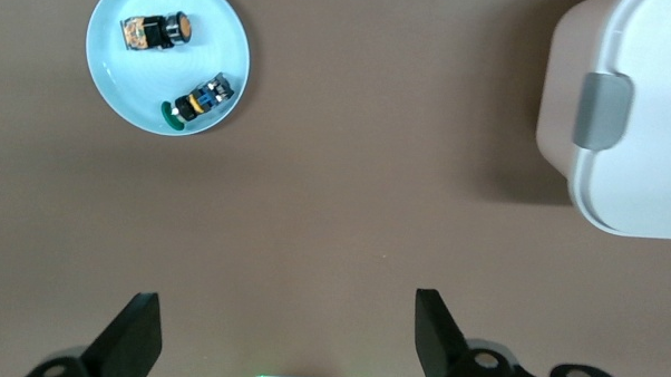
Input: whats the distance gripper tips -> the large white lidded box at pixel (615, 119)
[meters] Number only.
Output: 0.329
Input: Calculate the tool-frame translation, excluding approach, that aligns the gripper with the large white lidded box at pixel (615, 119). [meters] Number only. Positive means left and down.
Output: -0.257, -0.058
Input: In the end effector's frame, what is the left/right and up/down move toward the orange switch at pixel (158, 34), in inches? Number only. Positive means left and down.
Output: +6.4, -5.7
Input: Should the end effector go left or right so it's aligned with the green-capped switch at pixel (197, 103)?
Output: left
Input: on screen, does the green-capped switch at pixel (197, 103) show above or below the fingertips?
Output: above
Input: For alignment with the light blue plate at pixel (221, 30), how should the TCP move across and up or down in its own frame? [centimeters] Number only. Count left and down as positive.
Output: +10.0, -15.2
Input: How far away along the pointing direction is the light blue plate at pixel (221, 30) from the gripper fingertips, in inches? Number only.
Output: 13.4
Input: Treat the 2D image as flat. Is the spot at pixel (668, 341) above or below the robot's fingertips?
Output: below
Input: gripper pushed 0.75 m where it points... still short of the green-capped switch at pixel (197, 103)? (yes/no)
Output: no
